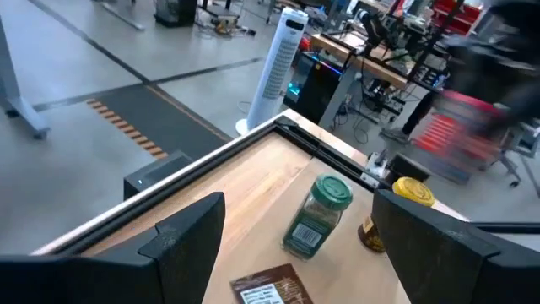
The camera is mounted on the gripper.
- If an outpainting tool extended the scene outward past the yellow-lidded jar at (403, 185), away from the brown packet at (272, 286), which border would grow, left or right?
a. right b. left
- a. right
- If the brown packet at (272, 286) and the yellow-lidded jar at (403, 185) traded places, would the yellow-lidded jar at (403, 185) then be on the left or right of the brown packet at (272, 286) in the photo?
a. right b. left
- b. left
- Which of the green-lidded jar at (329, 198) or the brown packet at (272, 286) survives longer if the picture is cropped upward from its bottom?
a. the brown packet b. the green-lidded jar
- b. the green-lidded jar
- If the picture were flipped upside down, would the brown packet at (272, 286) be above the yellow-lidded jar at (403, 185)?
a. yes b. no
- a. yes
